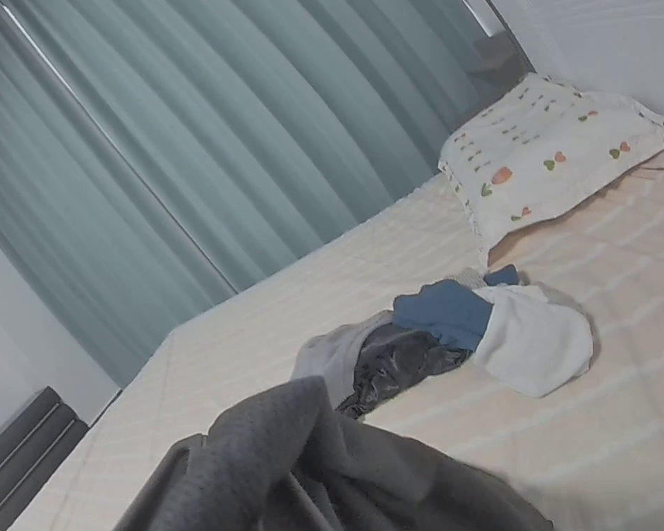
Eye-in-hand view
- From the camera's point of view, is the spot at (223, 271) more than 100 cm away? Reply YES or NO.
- YES.
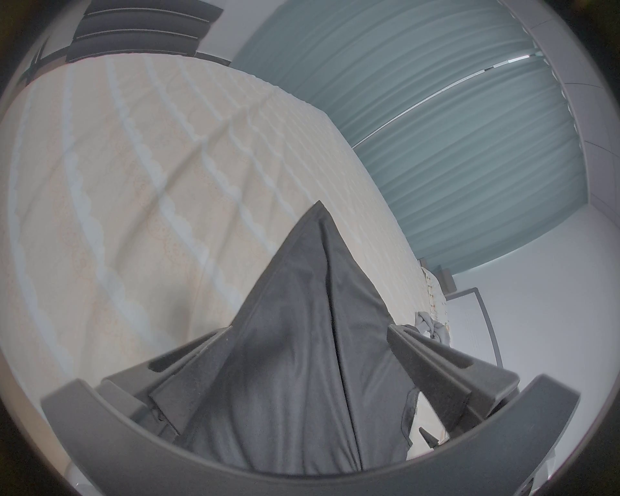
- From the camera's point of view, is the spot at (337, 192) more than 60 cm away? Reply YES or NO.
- NO.
